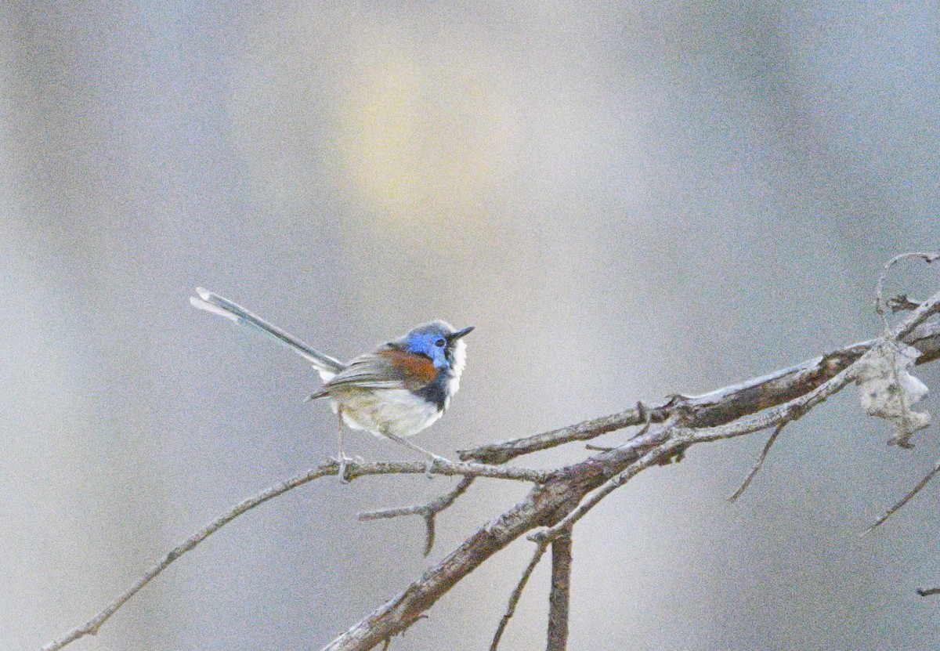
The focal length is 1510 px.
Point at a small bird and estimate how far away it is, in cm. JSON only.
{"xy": [375, 374], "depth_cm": 59.3}
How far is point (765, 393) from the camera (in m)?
0.44
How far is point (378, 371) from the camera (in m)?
0.60
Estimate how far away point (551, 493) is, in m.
0.43
